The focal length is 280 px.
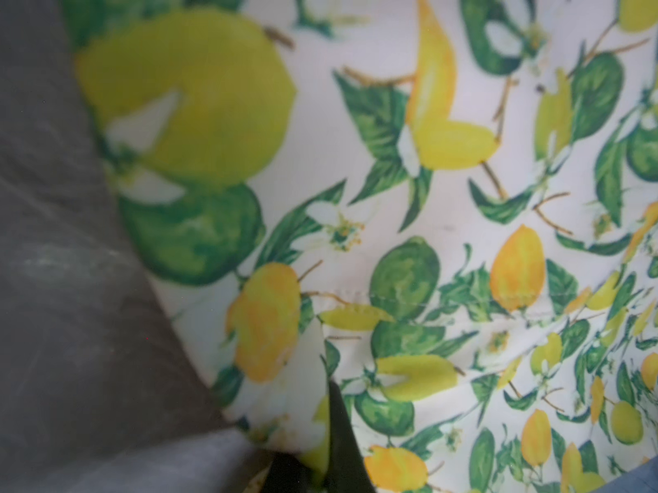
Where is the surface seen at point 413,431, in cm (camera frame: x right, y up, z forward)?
(3.4, -7.0, 11.6)

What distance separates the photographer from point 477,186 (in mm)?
84

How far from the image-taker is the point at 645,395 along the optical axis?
7.82 inches

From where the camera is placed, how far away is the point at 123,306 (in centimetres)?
6.7

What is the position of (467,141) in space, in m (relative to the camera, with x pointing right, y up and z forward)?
(0.037, 0.027, 0.077)

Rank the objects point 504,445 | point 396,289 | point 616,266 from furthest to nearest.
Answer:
1. point 504,445
2. point 616,266
3. point 396,289

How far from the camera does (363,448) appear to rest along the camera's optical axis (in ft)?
0.357

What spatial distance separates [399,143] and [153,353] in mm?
83

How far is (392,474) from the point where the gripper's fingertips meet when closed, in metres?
0.056

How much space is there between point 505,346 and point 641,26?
4.16 inches

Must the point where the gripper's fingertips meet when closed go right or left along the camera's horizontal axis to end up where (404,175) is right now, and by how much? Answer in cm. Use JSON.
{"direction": "right", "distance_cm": 2.5}

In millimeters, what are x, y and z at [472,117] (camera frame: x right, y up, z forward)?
(38, 32, 75)

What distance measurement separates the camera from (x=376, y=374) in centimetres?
9.9

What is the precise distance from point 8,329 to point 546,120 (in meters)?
0.149

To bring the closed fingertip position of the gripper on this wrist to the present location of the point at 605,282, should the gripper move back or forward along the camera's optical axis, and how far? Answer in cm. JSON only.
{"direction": "forward", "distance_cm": 3.8}

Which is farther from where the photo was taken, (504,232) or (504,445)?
(504,445)

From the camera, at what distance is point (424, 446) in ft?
0.397

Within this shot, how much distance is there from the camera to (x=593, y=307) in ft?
0.474

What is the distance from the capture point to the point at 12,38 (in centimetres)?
4.7

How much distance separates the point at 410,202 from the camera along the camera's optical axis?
7.8 cm

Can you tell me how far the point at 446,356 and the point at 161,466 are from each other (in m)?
0.100

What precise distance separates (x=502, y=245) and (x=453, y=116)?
47 millimetres

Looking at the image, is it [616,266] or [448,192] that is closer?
[448,192]

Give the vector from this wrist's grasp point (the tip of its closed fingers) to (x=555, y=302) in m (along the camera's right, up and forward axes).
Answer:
(0.095, 0.028, 0.019)

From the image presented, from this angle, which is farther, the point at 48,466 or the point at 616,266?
the point at 616,266

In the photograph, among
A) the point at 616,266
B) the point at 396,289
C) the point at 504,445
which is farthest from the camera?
the point at 504,445

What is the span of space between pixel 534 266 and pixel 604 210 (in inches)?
1.39
